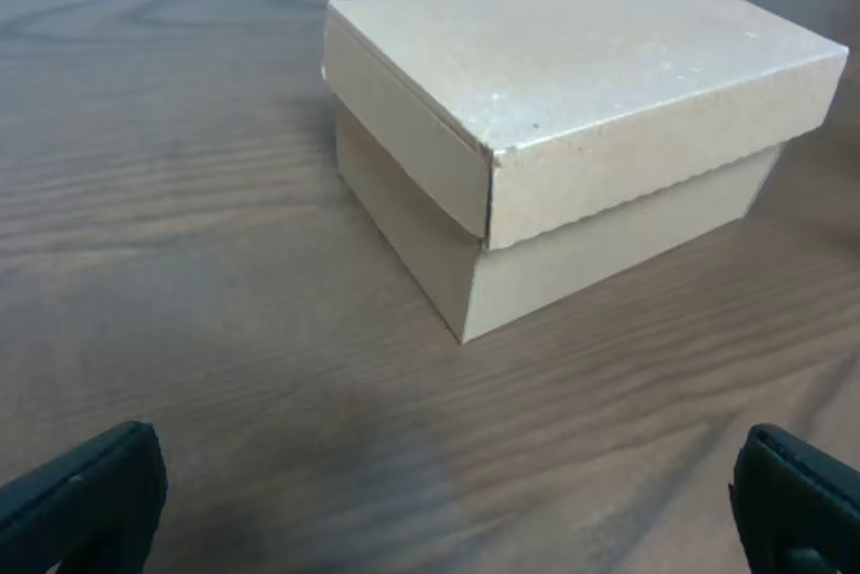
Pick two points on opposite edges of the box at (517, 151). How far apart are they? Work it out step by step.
Real size ≈ 23.8 cm
Opposite edges: (346, 178), (827, 104)
Apparent size = √((827 - 346)² + (178 - 104)²) = 487 px
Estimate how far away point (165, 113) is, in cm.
37.6
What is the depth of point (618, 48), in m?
0.259
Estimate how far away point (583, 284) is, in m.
0.300
